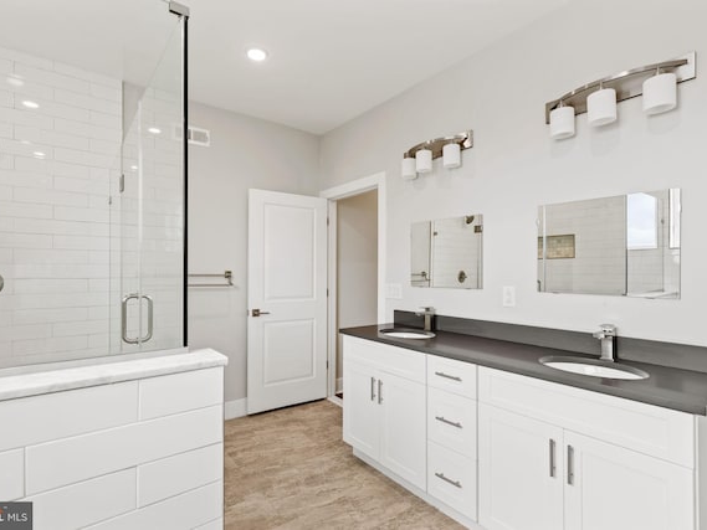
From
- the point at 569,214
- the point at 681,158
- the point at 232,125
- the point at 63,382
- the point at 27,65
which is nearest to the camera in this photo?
the point at 63,382

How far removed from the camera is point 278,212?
3.53 m

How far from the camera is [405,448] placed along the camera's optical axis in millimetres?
2197

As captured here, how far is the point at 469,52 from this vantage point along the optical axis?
2499 millimetres

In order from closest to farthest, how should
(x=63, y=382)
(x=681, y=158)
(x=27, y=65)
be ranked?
(x=63, y=382), (x=27, y=65), (x=681, y=158)

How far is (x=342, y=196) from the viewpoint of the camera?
12.2 feet

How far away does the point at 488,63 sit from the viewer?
2429mm

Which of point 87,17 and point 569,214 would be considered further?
point 569,214

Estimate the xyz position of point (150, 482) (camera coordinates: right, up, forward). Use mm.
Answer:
(-609, -653, 1161)

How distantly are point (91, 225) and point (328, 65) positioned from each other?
185 cm

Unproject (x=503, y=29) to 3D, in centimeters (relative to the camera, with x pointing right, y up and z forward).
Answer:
(86, 135, 226)

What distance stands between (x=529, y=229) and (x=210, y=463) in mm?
1917

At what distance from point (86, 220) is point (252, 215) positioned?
1878 mm

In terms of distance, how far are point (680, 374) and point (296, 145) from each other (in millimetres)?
3327

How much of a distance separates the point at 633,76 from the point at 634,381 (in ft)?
4.30

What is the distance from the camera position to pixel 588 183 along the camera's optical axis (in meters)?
1.96

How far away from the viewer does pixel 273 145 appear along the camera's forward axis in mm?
3662

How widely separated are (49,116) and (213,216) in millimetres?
1883

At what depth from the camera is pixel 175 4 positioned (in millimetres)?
1460

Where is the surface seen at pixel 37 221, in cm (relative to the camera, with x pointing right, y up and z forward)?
(-111, 15, 135)

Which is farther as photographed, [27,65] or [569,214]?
[569,214]

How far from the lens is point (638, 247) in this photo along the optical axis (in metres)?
1.79
